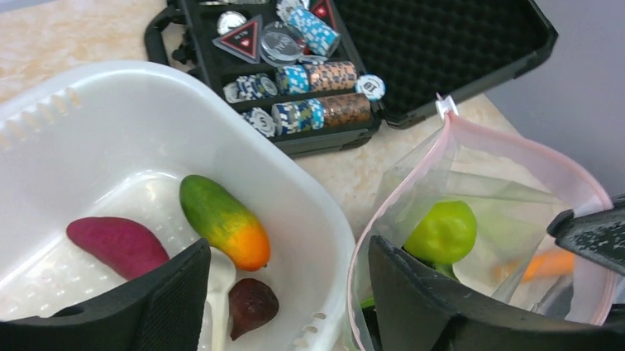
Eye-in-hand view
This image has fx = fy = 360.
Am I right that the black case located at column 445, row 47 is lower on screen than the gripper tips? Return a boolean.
False
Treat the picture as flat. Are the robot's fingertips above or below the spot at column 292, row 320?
Above
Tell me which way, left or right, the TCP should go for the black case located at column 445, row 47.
Right
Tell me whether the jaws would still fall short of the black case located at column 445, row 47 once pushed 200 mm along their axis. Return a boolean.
True
